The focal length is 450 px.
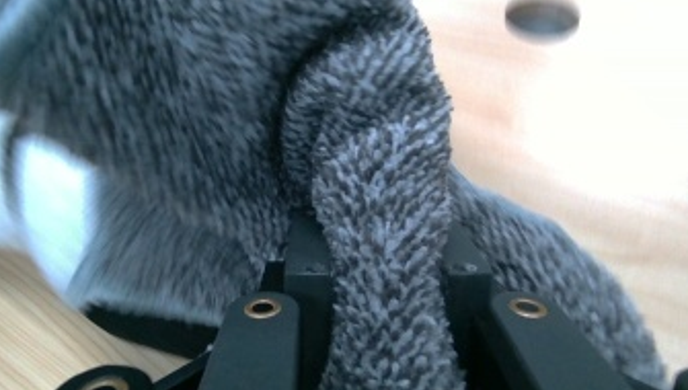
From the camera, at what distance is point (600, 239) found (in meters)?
0.22

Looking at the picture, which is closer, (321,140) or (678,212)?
(321,140)

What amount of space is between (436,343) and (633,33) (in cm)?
31.9

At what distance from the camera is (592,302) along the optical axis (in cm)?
9.5

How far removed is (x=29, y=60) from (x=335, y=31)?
2.41 inches

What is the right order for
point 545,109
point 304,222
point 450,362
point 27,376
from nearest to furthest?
point 450,362 → point 304,222 → point 27,376 → point 545,109

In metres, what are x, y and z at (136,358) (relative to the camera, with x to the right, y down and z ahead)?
(-0.099, 0.078, 0.206)

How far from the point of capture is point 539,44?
307 millimetres

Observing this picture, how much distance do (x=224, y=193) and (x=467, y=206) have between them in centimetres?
5.9

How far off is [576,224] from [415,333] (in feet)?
0.61

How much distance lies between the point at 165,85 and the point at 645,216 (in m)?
0.23

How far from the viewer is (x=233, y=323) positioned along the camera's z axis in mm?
68

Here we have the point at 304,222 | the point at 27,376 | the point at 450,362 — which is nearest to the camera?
the point at 450,362

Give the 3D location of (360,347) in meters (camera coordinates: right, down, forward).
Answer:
(0.003, 0.025, 0.073)

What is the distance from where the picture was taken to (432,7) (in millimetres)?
341

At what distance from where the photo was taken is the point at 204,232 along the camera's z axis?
12.7 cm

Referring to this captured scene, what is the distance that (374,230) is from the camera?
8.1 centimetres

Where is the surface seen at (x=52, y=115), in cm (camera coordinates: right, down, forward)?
(-6.1, -1.7, 9.2)

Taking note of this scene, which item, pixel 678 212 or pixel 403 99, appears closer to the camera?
pixel 403 99

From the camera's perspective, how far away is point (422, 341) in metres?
0.07

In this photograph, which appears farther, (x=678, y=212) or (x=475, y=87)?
(x=475, y=87)

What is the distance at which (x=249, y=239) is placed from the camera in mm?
115

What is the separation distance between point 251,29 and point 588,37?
292 millimetres
